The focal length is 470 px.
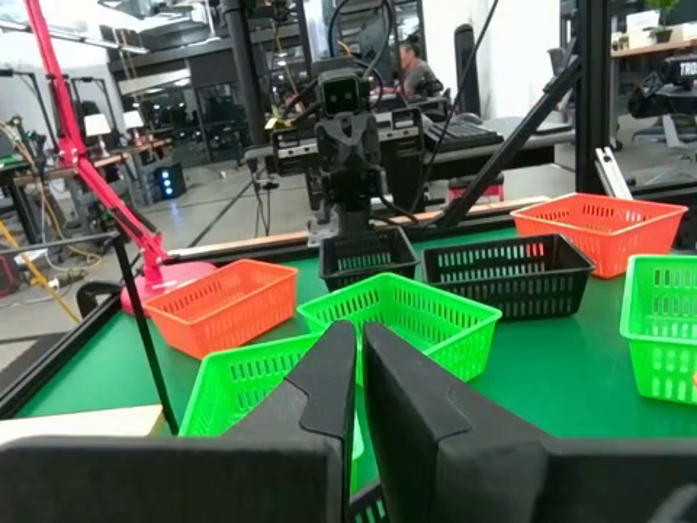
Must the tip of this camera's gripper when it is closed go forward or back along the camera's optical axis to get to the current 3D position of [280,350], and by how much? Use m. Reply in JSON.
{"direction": "forward", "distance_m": 0.278}

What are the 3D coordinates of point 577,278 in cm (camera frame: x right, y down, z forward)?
(21.4, 1.6, 46.0)

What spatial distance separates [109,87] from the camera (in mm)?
3952

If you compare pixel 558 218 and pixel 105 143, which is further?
pixel 105 143

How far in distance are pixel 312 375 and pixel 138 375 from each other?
47.1 cm

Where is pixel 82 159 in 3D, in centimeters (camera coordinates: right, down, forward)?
(-39.6, -15.2, 66.7)

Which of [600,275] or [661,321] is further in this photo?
[600,275]

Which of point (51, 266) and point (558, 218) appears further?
point (51, 266)

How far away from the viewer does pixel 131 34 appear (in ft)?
13.18

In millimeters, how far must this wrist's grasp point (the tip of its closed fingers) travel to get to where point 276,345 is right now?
287

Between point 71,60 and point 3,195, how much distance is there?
1.27 metres

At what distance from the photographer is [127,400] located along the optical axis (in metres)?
0.44

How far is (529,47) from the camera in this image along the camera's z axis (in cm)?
340.7

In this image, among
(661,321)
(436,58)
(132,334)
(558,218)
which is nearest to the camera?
(661,321)

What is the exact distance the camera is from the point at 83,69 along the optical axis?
385.2 cm

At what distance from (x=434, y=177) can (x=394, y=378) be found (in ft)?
3.55

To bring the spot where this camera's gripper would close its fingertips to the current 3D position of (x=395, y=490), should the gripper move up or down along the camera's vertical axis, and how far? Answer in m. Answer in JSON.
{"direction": "down", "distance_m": 0.018}

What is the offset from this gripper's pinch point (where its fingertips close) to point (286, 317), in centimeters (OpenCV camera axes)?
(-7.6, 4.7, 44.8)

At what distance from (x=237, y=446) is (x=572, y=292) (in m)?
0.49

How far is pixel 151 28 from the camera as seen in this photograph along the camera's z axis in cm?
403.2

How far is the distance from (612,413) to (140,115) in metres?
4.42

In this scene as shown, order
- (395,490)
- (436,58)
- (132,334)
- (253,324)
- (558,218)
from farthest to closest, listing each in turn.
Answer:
(436,58), (558,218), (132,334), (253,324), (395,490)

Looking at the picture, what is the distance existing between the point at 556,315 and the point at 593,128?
1.321 feet

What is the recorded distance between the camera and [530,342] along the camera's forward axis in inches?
17.40

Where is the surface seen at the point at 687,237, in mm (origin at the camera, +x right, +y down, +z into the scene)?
(547, -39, 804)

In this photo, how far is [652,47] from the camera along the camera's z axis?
3826 millimetres

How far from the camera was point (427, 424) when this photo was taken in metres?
0.06
